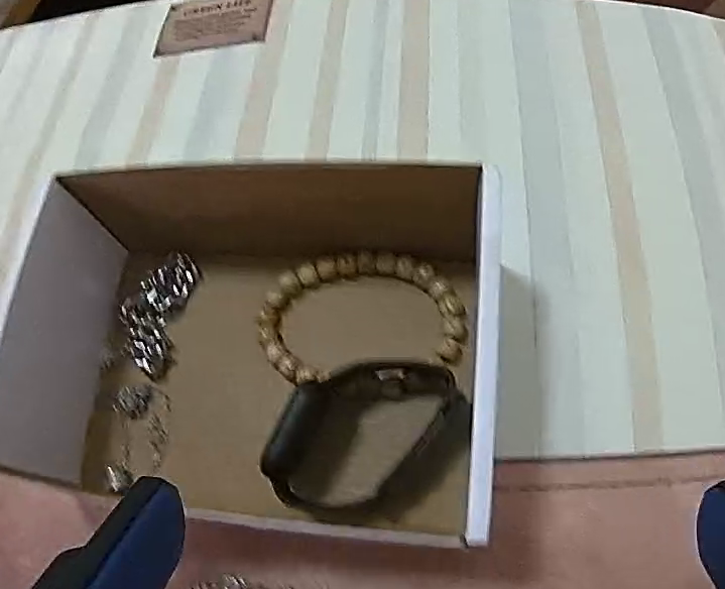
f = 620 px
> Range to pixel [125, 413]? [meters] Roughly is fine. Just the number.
0.26
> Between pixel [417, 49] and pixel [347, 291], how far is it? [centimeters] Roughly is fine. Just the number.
15
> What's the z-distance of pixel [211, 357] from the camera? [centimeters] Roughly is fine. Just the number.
26
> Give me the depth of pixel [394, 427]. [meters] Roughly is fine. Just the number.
0.24
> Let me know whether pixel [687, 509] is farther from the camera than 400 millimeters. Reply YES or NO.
NO
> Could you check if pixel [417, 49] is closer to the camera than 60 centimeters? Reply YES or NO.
YES
